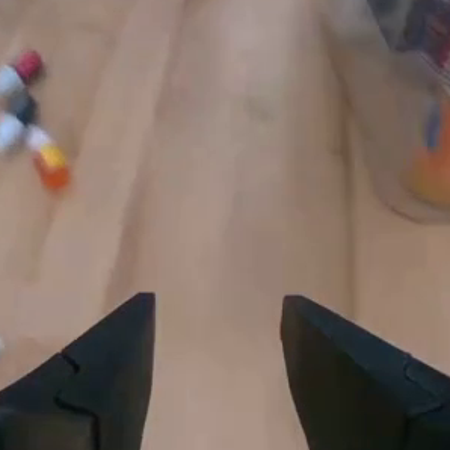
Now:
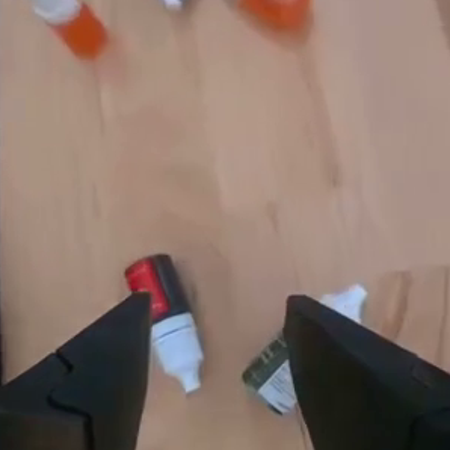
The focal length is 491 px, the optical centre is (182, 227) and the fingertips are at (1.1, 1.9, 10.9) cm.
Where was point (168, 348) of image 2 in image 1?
out of view
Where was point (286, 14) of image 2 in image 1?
[49, 179]
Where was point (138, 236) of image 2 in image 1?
out of view
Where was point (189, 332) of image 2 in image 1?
out of view
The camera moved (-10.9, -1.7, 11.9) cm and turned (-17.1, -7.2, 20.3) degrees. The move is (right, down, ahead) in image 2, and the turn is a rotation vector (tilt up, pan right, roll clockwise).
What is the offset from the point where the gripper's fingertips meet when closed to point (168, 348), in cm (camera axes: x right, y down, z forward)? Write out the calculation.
Match in image 1: out of view, so can't triangulate
Depth ≈ 16.9 cm
Right of the camera = (x - centre x) × depth / focal length = (168 - 182) × 16.9 / 491 = -0.5 cm
Down from the camera = (y - centre y) × depth / focal length = (348 - 227) × 16.9 / 491 = 4.2 cm
Offset = (right, down, depth) - fingertips = (-0.5, 4.2, 16.9) - (1.1, 1.9, 10.9) = (-1.6, 2.3, 6.0) cm
Between the fingers? no
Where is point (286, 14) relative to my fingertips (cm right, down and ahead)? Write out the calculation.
Match in image 1: (49, 179)
Lens distortion: small
Corrected for the turn = (49, 179) rotated by (17.1, 7.2, -20.3) degrees = (71, 70)
Shift in x = 71 - 286 = -215 px
Pixels from centre = 71 - 182 = -111 px
Depth = (focal length × move right - pixels from centre × move ahead) / shift = (491 × (-10.9) - (-111) × 11.9) / (-215) = (-5351.9 - (-1320.9)) / (-215) = -4031 / (-215) = 18.7 cm
Right of the camera = (x - centre x) × depth / focal length = (286 - 182) × 18.7 / 491 = 4.0 cm
Down from the camera = (y - centre y) × depth / focal length = (14 - 227) × 18.7 / 491 = -8.1 cm
Offset = (right, down, depth) - fingertips = (4.0, -8.1, 18.7) - (1.1, 1.9, 10.9) = (2.9, -10.0, 7.8) cm
Between the fingers? no
